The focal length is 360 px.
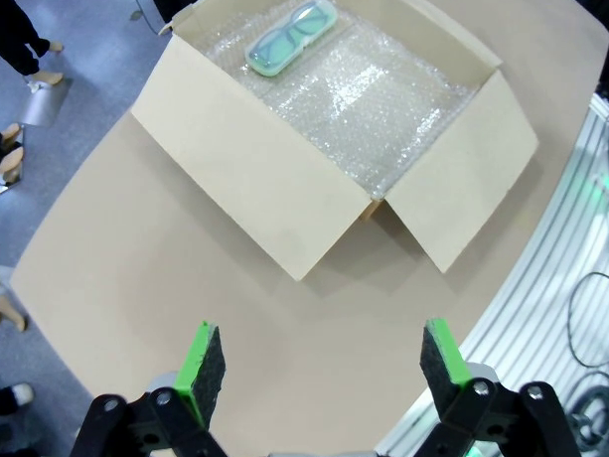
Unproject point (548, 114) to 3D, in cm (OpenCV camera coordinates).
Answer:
(40.9, -19.1, 48.5)

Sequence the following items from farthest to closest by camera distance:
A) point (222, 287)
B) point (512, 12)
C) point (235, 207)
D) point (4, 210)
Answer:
point (4, 210) > point (512, 12) > point (222, 287) > point (235, 207)

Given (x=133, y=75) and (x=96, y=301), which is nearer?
(x=96, y=301)

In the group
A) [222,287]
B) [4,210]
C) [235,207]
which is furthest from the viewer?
[4,210]

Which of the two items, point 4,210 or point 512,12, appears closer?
point 512,12

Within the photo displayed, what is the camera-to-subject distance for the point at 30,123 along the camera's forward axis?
60.85 inches

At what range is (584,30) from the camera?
524 millimetres

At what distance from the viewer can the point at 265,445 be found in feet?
1.362

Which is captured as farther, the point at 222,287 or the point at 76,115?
the point at 76,115

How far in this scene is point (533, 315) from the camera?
0.561m

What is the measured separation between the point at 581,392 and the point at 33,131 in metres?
2.456

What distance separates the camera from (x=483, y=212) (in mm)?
397

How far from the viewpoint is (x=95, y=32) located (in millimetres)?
1649

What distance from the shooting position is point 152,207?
0.476 m

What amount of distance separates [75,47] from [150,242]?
1.974 m

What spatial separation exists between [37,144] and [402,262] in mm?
1947

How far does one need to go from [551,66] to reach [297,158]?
52.7 centimetres

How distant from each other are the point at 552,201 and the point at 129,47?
6.470 feet

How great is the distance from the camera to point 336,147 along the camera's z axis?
474 millimetres

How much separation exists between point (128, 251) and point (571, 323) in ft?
2.611

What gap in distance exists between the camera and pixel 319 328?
0.442m

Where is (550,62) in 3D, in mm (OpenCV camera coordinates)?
(455, -309, 504)

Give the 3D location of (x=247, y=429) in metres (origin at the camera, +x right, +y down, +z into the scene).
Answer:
(-0.075, 0.264, 0.420)
